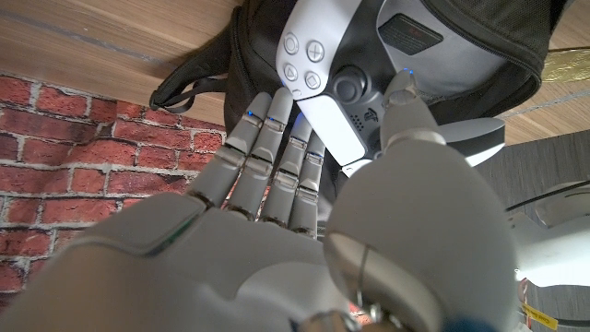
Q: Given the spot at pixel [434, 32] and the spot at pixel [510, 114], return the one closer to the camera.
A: The spot at pixel [434, 32].
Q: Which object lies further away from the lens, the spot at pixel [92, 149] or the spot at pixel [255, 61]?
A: The spot at pixel [92, 149].
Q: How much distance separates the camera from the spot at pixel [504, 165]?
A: 60.0 inches.
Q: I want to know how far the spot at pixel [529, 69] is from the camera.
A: 7.3 inches.
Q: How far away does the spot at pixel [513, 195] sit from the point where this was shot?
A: 57.0 inches.
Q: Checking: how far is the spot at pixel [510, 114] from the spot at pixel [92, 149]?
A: 40.5 inches.
